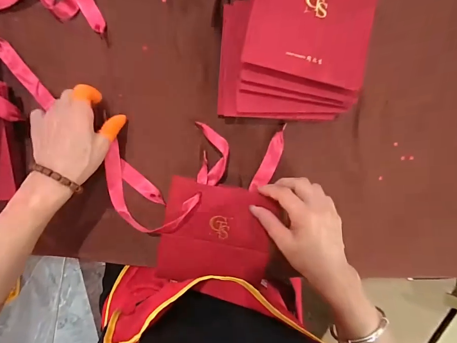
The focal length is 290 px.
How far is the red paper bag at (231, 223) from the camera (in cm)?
35.8
